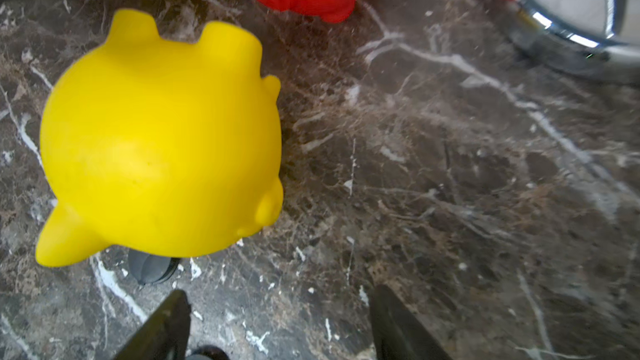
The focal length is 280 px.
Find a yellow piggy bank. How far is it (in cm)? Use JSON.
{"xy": [161, 127], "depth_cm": 10.4}
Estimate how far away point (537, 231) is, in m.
0.15
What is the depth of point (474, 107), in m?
0.18
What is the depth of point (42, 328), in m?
0.20
